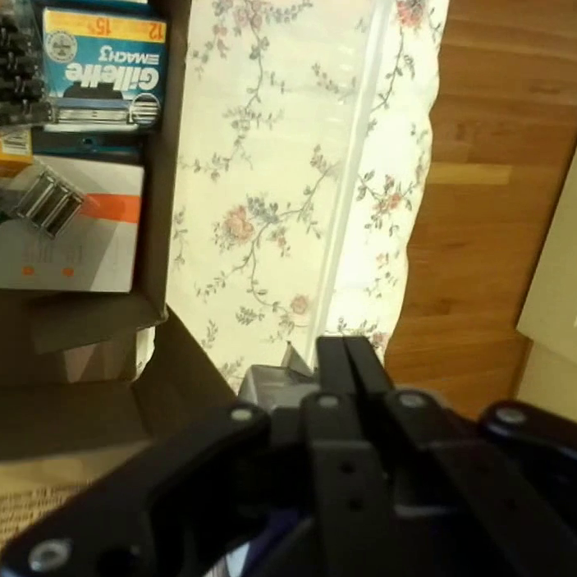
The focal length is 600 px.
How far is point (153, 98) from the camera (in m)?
0.449
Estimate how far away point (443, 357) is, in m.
2.006
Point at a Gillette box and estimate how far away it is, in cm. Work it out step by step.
Location: (105, 48)
Edge pixels: (45, 69), (165, 71)
Size in pixels = sqrt((165 - 45)**2 + (71 - 69)**2) = 120 px
Physical size ~ 8.6 cm
Distance = focal length * physical size / size in pixels = 600 * 8.6 / 120 = 43.0 cm
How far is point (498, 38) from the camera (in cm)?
157.5
